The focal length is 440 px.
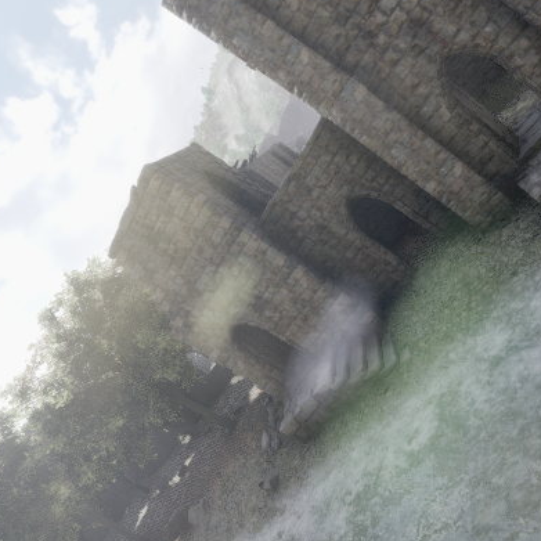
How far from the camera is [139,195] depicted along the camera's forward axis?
17118 mm

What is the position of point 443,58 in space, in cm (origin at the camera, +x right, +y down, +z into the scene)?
(514, -618, 1402)

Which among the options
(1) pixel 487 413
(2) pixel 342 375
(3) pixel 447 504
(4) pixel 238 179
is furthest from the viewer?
(4) pixel 238 179

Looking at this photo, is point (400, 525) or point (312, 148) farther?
point (312, 148)

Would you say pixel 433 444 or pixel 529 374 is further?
pixel 433 444

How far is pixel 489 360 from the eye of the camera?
40.5 ft

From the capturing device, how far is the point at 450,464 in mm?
11299

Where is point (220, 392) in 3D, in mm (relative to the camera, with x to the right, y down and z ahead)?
(-4189, 10323, 36197)

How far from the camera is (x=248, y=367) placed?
63.5 ft

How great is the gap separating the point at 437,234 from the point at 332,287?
4375mm

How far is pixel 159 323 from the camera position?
70.2ft

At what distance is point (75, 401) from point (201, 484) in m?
8.22

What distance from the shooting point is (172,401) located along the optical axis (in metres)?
24.9

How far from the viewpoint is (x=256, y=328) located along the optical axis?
22.6 m

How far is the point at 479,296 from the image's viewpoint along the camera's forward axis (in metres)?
14.0

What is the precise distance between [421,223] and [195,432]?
932 inches

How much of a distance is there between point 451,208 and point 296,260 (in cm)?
575

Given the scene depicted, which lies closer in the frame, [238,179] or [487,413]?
[487,413]

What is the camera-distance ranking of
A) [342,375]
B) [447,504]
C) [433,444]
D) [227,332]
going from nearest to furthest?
[447,504] → [433,444] → [342,375] → [227,332]

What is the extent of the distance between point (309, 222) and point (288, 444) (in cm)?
954

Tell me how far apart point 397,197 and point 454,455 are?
927 centimetres

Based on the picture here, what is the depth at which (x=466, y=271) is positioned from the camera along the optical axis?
15.2 meters

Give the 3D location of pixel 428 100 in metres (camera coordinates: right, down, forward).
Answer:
(4.91, -5.19, 14.52)
